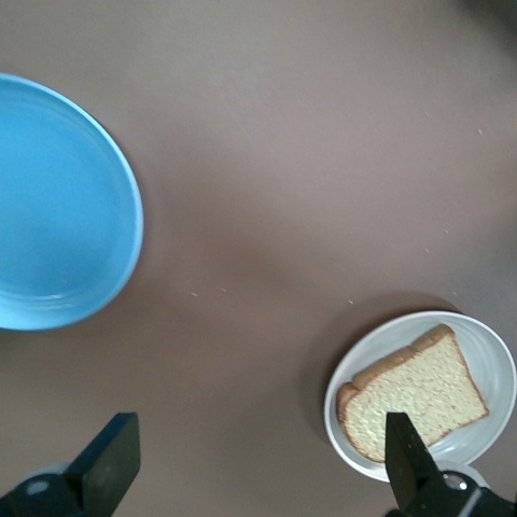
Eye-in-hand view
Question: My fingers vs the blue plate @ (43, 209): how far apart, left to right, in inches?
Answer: 7.6 in left

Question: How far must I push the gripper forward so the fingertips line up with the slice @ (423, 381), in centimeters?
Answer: 25.5 cm

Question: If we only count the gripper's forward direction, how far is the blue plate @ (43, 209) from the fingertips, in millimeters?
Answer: 185 mm

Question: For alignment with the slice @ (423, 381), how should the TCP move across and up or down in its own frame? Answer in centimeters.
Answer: 14.6 cm right, 8.2 cm down

